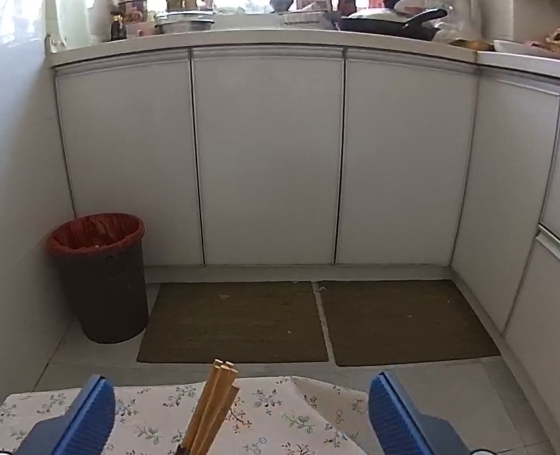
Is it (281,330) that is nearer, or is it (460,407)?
(460,407)

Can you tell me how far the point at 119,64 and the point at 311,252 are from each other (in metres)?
0.795

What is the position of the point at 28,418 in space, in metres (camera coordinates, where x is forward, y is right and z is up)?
(0.465, -0.368, -0.273)

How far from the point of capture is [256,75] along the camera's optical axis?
1.026m

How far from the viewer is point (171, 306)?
1.194 m

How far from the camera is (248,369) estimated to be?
3.144 feet

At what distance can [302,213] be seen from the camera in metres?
1.198

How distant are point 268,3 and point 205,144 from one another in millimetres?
809

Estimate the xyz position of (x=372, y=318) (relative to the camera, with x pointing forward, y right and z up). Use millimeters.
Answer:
(1164, 277, -263)

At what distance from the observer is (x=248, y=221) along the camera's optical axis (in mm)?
1201

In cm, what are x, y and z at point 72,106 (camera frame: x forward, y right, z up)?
(102.1, -58.1, 36.4)

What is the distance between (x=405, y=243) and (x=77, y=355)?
103.5cm

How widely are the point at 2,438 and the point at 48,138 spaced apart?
81.9 cm

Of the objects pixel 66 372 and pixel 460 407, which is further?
pixel 66 372

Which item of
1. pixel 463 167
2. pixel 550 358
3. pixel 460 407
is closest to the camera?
pixel 550 358

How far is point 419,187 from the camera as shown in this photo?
1.174 m

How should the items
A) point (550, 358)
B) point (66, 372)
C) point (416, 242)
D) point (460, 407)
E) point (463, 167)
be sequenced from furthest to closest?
point (416, 242), point (463, 167), point (66, 372), point (460, 407), point (550, 358)

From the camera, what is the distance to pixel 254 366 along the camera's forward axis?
3.183ft

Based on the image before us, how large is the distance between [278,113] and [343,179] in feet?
0.863

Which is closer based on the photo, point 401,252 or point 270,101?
point 270,101

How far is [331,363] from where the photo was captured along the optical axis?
98.6 cm

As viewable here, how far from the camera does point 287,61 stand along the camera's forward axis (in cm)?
101.6

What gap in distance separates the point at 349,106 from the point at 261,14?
0.690 meters
